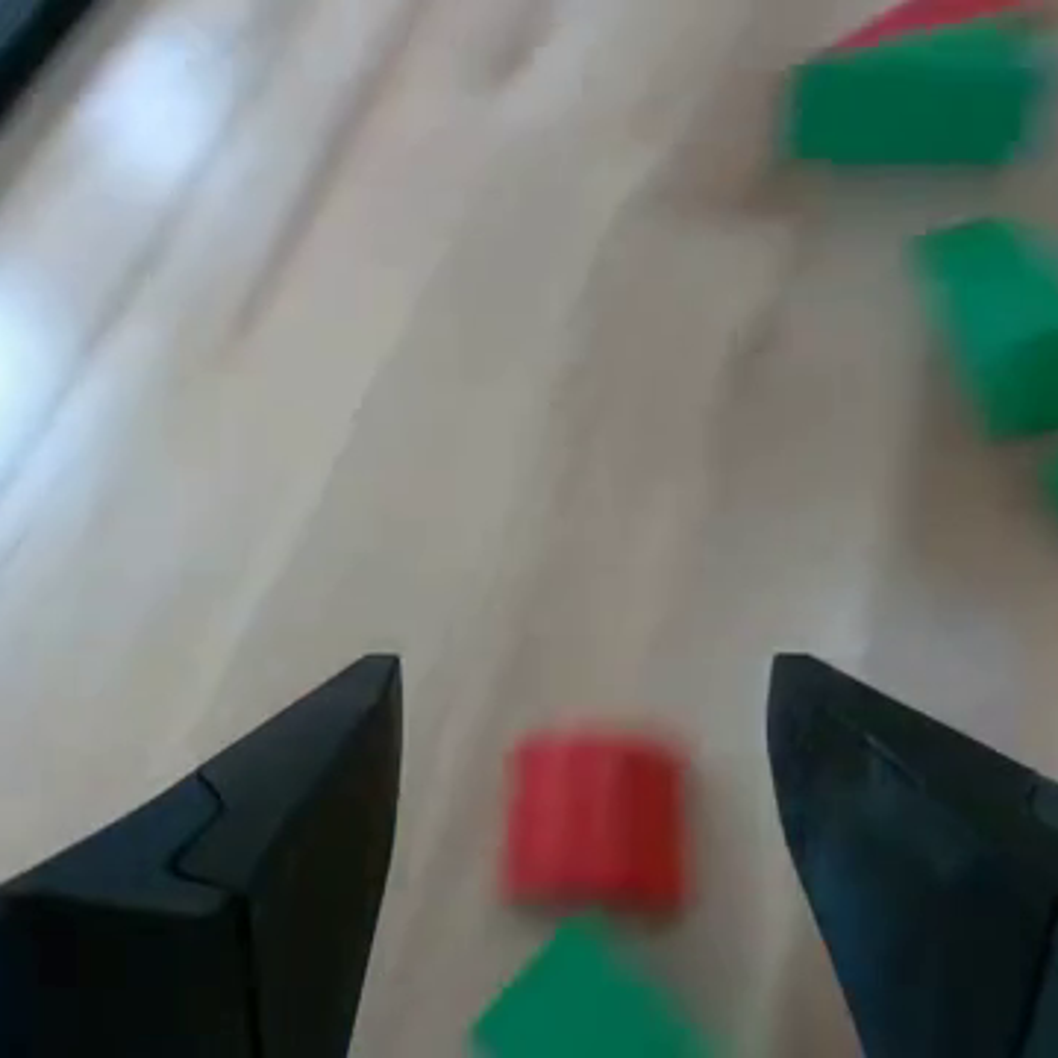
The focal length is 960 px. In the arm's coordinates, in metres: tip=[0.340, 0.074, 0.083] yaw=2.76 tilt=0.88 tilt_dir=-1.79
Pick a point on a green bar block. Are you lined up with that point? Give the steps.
Green bar block: pixel (1027, 321)
Where the gripper would land if it went straight down: (645, 849)
Error right in the picture: about 0.092 m
Error up in the picture: about 0.107 m
Picture right, in the arm's axes = (cos(yaw), sin(yaw)) = (cos(2.76), sin(2.76)) = (-0.928, 0.372)
Picture up, in the arm's axes = (-sin(yaw), cos(yaw)) = (-0.372, -0.928)
Move = error right * picture right + error up * picture up = 0.092 * (-0.928, 0.372) + 0.107 * (-0.372, -0.928) = (-0.125, -0.065) m
New position = tip + move = (0.340, 0.074) + (-0.125, -0.065) = (0.215, 0.009) m
Length of the move = sqrt((-0.125)^2 + (-0.065)^2) = 0.141 m
Lined up (within 0.02 m)? 0.141 >= 0.02, so no
